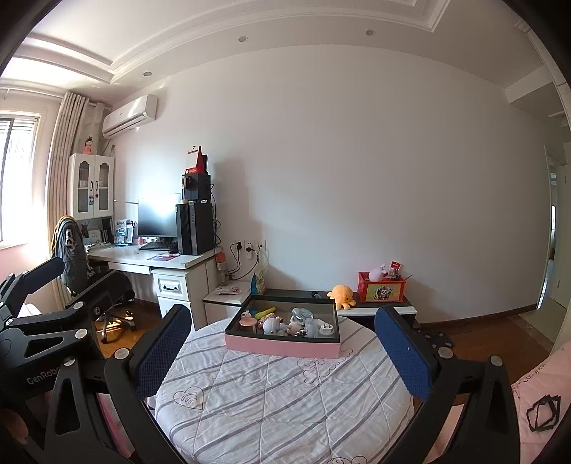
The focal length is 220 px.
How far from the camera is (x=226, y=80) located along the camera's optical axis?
1568mm

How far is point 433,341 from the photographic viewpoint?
137.5 cm

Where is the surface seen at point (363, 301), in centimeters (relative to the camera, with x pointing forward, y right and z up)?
(143.5, 57.2, -40.1)

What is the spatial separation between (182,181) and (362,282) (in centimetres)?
146.2

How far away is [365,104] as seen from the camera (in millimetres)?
1424

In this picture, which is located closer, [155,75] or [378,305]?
[378,305]

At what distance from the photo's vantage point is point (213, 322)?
4.822ft

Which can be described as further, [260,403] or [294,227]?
[294,227]

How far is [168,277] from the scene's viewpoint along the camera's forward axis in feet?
4.206

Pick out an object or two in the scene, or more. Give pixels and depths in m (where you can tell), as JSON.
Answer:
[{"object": "low dark cabinet", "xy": [378, 306]}, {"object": "white desk", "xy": [150, 259], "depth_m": 1.351}, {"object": "shallow pink box", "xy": [282, 346], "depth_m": 0.479}, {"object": "white plug", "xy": [327, 327], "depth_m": 0.511}, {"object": "white round toy", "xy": [272, 326], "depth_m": 0.517}, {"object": "round table", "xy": [278, 400], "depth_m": 0.339}]

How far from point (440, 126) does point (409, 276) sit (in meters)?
1.338

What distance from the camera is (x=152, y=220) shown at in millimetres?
1683

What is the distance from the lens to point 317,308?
689 millimetres

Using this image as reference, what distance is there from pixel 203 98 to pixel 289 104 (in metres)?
0.832

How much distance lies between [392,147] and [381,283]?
3.443 feet

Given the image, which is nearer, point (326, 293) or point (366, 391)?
point (366, 391)

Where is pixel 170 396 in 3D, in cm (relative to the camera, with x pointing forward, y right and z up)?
(31.2, -21.6, -29.7)

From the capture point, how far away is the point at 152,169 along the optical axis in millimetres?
1808
